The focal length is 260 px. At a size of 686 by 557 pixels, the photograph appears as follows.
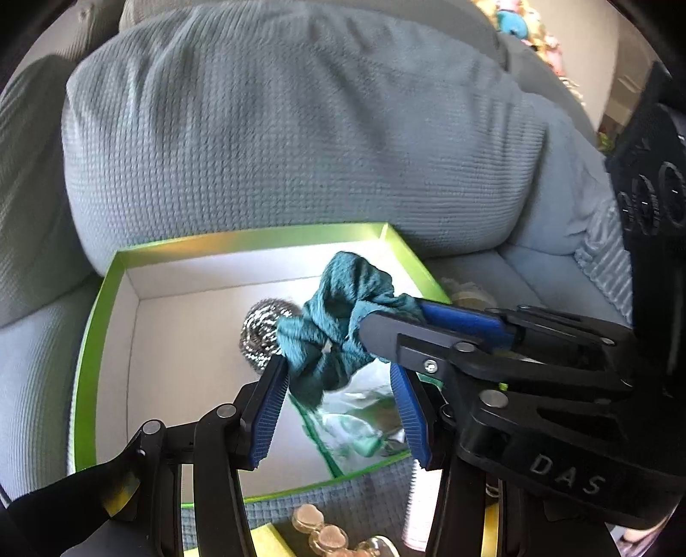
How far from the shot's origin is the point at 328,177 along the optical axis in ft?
0.705

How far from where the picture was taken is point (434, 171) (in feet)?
0.820

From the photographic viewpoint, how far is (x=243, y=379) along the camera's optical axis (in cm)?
19.3

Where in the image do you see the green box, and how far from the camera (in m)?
(240, 240), 0.223 m

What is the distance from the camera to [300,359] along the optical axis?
0.338ft

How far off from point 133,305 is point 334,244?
21.5 cm

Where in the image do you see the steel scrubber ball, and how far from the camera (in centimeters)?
(262, 330), 18.4 centimeters

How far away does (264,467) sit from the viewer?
0.150 m

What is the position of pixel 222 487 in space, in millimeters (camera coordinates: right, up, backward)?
(-27, -44, -44)

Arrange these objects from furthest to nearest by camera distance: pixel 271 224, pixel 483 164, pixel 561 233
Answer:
pixel 561 233
pixel 483 164
pixel 271 224

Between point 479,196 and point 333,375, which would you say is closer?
point 333,375

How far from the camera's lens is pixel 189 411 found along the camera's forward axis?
0.163m

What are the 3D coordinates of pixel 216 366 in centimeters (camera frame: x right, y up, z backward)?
(-10.3, -6.1, -19.5)

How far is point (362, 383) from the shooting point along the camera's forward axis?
0.169 m

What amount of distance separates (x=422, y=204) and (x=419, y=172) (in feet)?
0.119

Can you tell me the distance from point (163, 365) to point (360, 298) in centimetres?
18.4

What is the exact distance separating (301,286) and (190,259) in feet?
0.385

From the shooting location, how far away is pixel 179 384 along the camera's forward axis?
0.576ft

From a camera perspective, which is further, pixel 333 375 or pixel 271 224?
pixel 271 224
